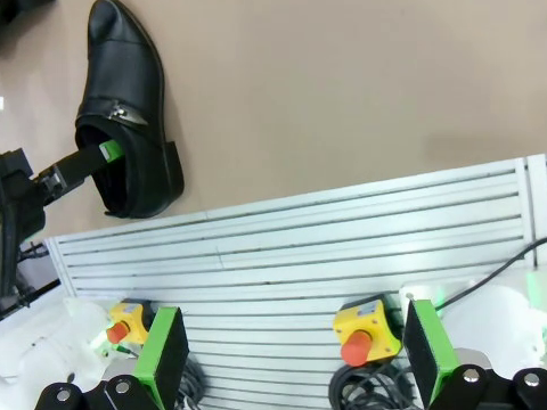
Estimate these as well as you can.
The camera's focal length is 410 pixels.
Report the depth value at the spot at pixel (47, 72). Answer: 54.8 cm.
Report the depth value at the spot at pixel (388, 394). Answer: 62.1 cm.
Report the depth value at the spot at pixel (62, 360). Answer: 74.3 cm.
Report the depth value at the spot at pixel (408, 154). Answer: 37.7 cm.
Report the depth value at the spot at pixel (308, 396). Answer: 72.4 cm.
